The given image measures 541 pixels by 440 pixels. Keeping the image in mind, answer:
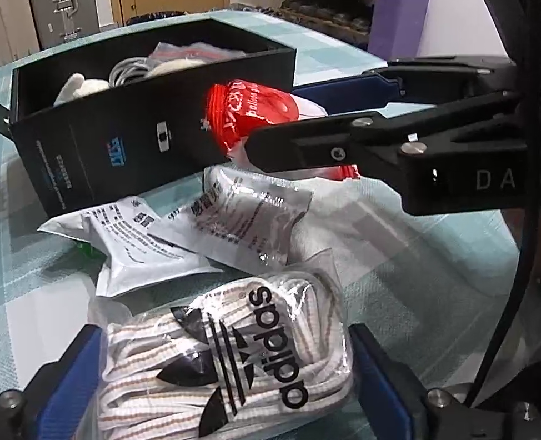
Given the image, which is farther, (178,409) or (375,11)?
(375,11)

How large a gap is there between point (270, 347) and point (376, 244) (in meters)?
0.103

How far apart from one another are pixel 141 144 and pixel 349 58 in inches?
14.11

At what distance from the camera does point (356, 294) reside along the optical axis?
0.164 metres

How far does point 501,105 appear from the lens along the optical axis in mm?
98

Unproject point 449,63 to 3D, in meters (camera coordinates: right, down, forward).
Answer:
(0.097, -0.083, 0.150)

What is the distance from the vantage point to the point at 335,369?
0.112 metres

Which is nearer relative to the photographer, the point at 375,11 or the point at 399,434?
the point at 399,434

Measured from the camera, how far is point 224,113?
13.7 cm

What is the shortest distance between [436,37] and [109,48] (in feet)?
5.147

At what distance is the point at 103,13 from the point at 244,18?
1961 mm

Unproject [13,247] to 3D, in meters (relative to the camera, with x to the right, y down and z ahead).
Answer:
(-0.152, 0.015, 0.161)

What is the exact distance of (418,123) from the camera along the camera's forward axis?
0.324ft

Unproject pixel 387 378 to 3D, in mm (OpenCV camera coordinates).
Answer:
(34, 43, 84)

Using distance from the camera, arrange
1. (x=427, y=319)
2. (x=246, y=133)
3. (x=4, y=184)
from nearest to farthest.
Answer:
(x=246, y=133) < (x=427, y=319) < (x=4, y=184)

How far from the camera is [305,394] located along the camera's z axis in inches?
4.17

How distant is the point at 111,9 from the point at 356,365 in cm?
255.9

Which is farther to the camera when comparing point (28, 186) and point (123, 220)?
point (28, 186)

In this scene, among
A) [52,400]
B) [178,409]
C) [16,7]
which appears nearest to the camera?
[52,400]

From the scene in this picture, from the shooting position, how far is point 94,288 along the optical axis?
0.151m

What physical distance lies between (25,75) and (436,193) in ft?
0.888

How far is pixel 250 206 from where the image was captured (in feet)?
0.584

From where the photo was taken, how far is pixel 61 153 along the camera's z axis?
15.1cm
